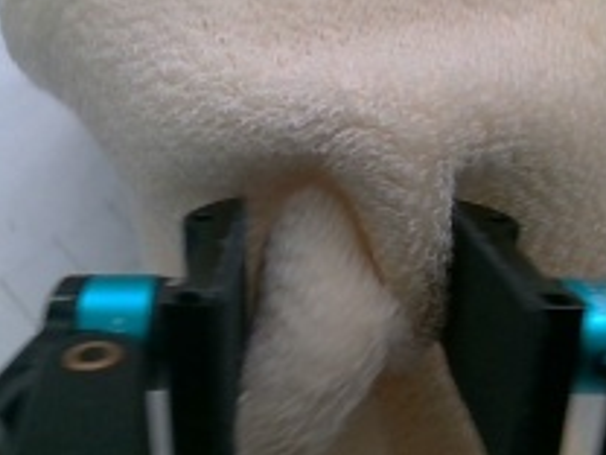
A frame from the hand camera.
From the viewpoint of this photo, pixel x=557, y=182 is 0.111 metres away.
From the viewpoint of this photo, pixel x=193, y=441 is 0.077 metres away.
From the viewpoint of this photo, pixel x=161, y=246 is 0.128 metres away.
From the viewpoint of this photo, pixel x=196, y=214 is 0.096 metres away.
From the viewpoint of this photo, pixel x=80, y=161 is 0.210 metres away.
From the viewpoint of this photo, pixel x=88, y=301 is 0.079 metres away.
